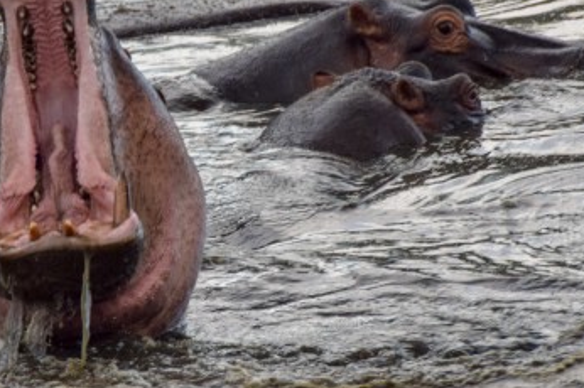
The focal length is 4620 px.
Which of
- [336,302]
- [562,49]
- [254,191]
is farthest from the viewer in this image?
[562,49]

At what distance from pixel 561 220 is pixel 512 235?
24 cm

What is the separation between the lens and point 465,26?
15.6 meters

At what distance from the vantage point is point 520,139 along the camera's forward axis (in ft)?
45.3

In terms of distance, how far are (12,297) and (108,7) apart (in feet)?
33.4

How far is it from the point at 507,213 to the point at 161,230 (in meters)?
2.89

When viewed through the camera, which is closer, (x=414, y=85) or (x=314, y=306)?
(x=314, y=306)

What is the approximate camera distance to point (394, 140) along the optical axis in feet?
45.5

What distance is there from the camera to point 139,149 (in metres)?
9.07

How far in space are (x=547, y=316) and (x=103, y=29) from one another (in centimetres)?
125

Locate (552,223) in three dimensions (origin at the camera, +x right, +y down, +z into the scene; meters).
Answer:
(0.65, 0.07, 11.59)

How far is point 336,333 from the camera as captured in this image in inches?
388

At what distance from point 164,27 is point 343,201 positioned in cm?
520

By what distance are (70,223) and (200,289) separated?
2037 millimetres

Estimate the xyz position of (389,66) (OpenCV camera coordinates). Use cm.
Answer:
(33, -43, 1555)

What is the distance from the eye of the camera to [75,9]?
883cm

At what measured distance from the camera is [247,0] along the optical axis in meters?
18.3

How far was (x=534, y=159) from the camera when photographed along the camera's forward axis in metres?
13.2

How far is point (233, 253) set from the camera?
11.5 meters

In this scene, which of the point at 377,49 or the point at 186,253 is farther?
the point at 377,49

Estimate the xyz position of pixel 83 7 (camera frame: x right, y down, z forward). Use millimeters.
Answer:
(-399, -357, 8830)

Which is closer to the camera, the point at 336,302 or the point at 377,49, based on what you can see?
the point at 336,302

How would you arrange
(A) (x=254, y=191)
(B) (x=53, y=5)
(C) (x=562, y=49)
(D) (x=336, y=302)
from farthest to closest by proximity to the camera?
(C) (x=562, y=49) → (A) (x=254, y=191) → (D) (x=336, y=302) → (B) (x=53, y=5)
